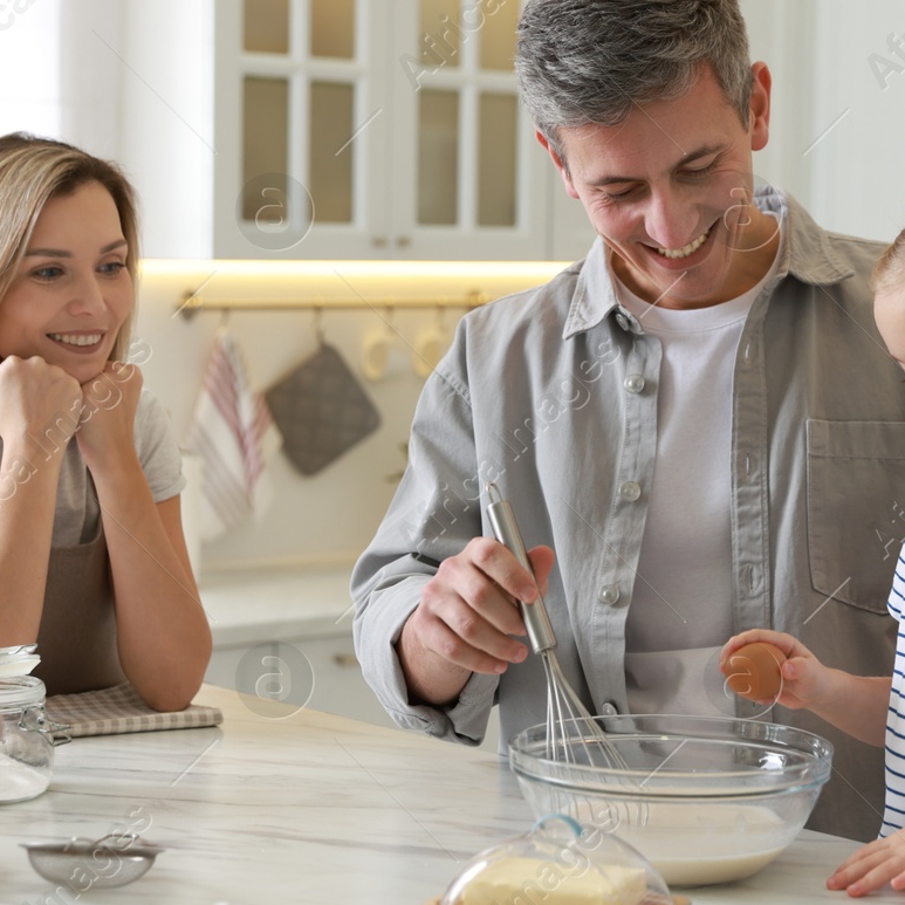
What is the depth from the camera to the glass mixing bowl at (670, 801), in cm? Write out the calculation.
Edges: (510, 762), (832, 762)
Physical span across the view ≈ 21.2 cm
Span in pixels = 832 - 510 = 322 px
Focal length ≈ 1810 px
Depth = focal length · physical span / span in pixels = 1810 · 21.2 / 322 = 119.2 cm
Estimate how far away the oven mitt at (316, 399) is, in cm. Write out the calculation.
Edges: (287, 372), (346, 452)
Physical span across the view ≈ 19.8 cm
Span in pixels = √((346 - 287)² + (452 - 372)²) = 99 px
Depth = focal length · physical span / span in pixels = 1810 · 19.8 / 99 = 362.0 cm
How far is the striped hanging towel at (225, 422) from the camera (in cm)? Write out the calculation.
Edges: (220, 331), (259, 515)
Physical span across the view ≈ 36.0 cm
Span in pixels = √((259 - 220)² + (515 - 331)²) = 188 px
Depth = focal length · physical span / span in pixels = 1810 · 36.0 / 188 = 346.6 cm
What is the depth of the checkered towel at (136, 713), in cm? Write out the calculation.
Edges: (49, 721), (216, 708)
Physical span across the view ≈ 15.8 cm
Span in pixels = √((216 - 49)² + (721 - 708)²) = 168 px
Depth = focal length · physical span / span in pixels = 1810 · 15.8 / 168 = 170.2 cm
